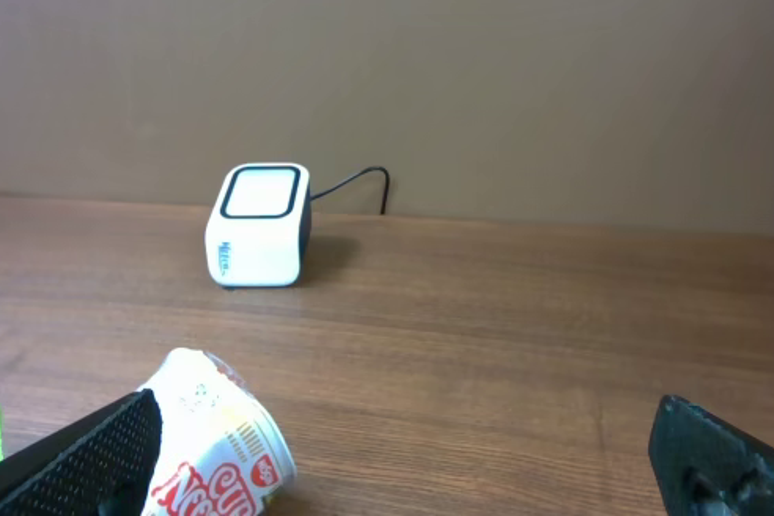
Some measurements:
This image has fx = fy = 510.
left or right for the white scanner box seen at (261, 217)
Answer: I'm going with left.
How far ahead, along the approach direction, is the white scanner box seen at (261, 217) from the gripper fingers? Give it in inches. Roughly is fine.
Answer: Around 15in to go.
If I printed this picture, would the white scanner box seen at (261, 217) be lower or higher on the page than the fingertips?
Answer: The white scanner box seen at (261, 217) is higher in the picture.
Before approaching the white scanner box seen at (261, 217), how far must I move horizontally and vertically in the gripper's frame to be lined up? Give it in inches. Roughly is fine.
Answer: Shift 6in left and 5in down.
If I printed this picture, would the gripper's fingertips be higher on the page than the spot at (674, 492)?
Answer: Yes.
